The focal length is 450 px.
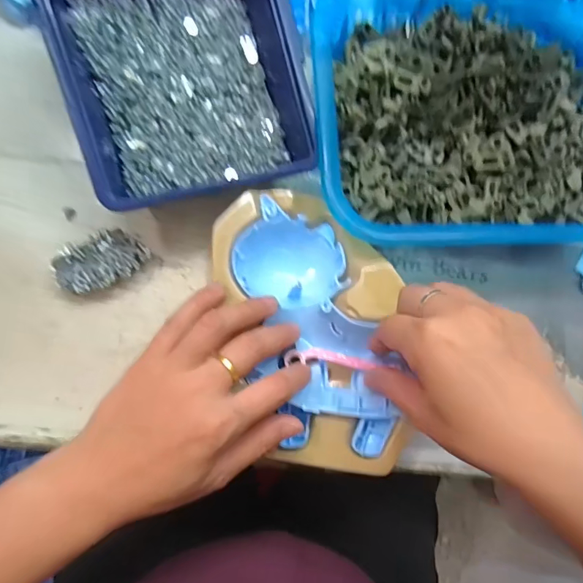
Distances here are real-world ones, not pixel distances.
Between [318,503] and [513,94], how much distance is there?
388 mm

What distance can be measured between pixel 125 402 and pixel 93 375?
0.088 meters

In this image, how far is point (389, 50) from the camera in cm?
34.4

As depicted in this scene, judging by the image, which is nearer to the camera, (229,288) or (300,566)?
(229,288)

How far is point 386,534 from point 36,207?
1.312 ft

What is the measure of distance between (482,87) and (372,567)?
41.4cm

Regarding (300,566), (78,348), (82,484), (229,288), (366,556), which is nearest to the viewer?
(82,484)

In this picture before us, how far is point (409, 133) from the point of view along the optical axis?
0.348 meters

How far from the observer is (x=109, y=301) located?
0.329 m

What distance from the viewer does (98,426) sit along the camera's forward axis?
9.70 inches

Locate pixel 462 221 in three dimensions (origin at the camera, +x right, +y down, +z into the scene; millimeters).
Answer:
(127, -50, 335)

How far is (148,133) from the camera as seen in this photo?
341mm

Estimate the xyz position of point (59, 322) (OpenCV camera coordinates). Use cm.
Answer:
(-15.7, 2.3, 32.1)

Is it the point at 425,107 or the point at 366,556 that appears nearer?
the point at 425,107

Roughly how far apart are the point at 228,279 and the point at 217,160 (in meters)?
0.099

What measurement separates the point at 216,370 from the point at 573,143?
0.307 m

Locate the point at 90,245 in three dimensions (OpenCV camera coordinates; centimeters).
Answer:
(-13.4, -2.8, 32.1)

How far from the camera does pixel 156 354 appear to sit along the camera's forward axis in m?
0.256

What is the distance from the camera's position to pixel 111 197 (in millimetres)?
290

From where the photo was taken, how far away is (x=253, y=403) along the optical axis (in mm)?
246

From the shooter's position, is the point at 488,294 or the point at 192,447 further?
the point at 488,294

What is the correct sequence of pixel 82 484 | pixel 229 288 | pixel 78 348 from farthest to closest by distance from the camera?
pixel 78 348 → pixel 229 288 → pixel 82 484

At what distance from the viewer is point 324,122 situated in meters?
0.313
